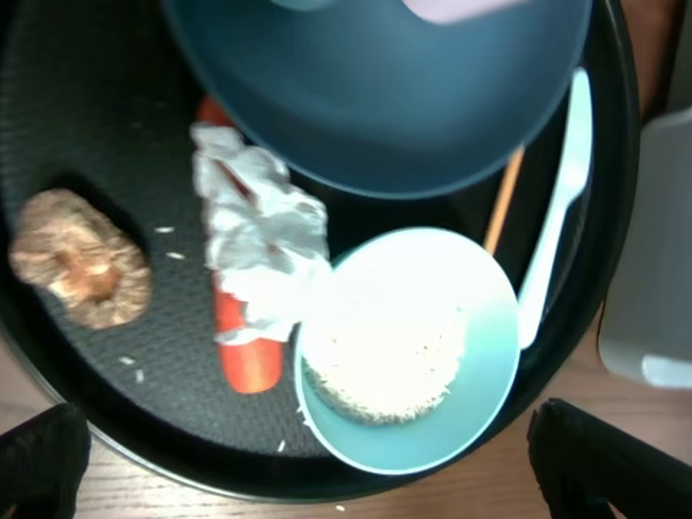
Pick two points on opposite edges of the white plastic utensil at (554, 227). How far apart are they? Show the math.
Actual size ≈ 15.9 cm
Endpoints: (525, 346), (589, 90)
Size in pixels = √((589 - 525)² + (346 - 90)²) = 264 px
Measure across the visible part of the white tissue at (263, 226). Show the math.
Actual size ≈ 7.8 cm
Endpoints: (253, 148), (280, 341)
Size in pixels = √((280 - 253)² + (341 - 148)²) = 195 px
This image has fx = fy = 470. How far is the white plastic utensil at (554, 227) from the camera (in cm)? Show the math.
Depth = focal length × actual size / size in pixels = 470 × 15.9 / 264 = 28.3 cm
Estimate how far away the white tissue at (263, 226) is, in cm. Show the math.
Depth = focal length × actual size / size in pixels = 470 × 7.8 / 195 = 18.8 cm
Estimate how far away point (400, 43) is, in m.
0.244
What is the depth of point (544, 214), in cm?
28.8
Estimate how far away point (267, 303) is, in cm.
18.0
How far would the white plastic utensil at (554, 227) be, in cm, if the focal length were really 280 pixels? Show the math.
Depth = focal length × actual size / size in pixels = 280 × 15.9 / 264 = 16.9 cm
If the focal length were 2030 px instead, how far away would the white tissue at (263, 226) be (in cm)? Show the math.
Depth = focal length × actual size / size in pixels = 2030 × 7.8 / 195 = 81.2 cm
